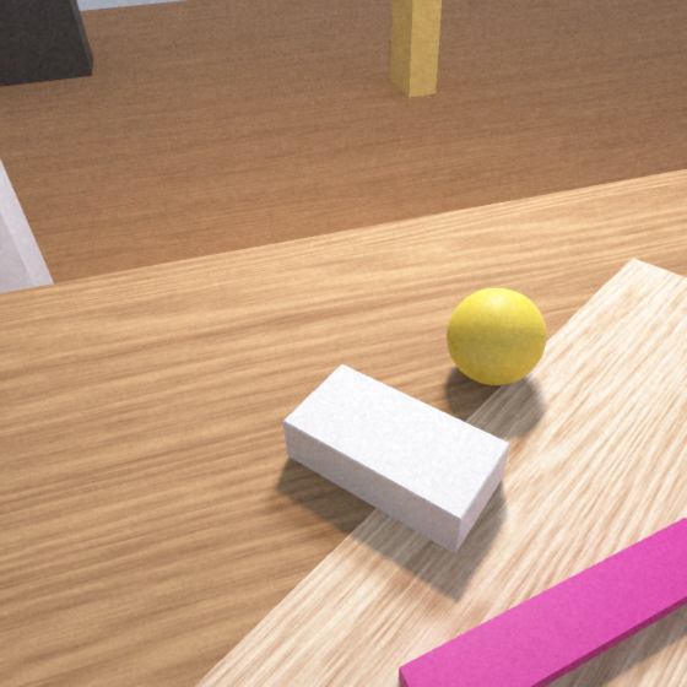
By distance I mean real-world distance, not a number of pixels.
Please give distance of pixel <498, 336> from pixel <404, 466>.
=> about 9 cm
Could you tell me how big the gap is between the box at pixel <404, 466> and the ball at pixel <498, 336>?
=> about 4 cm
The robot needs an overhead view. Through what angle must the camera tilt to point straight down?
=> about 49°
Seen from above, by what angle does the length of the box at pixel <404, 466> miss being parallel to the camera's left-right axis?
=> about 36°
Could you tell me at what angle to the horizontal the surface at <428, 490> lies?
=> about 0°
